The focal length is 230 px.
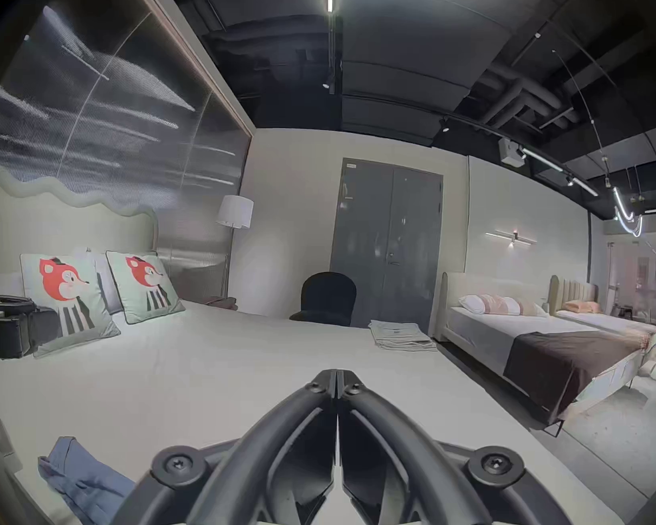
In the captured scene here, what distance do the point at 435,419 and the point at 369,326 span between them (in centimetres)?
83.7

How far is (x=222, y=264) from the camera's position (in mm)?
2703

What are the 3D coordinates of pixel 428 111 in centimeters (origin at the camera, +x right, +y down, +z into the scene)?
(111.8, -175.4, 206.8)

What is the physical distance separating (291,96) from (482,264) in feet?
12.541

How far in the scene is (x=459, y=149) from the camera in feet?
9.292

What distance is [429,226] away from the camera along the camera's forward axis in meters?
2.845

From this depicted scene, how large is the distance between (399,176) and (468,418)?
2.965 meters

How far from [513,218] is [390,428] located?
4.011 meters

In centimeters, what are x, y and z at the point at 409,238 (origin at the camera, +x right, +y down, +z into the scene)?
(106.7, -32.9, 285.6)

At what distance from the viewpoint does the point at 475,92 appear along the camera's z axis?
7.283 feet

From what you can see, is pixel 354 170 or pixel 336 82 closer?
pixel 336 82

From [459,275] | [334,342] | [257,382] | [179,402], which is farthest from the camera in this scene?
[459,275]

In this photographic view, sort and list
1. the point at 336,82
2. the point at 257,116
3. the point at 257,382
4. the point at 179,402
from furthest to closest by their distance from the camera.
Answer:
the point at 257,116 > the point at 336,82 > the point at 257,382 > the point at 179,402

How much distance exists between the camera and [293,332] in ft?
3.558

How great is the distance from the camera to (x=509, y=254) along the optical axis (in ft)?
8.982

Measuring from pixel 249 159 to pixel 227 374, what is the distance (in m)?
3.050

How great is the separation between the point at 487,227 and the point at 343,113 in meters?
2.562

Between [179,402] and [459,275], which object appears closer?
[179,402]

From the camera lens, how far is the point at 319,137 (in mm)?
2898

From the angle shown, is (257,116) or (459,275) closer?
(459,275)

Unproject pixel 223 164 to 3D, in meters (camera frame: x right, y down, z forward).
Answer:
(-1.266, -1.177, 2.400)

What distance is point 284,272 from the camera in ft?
9.379

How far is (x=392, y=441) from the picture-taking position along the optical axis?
56 mm
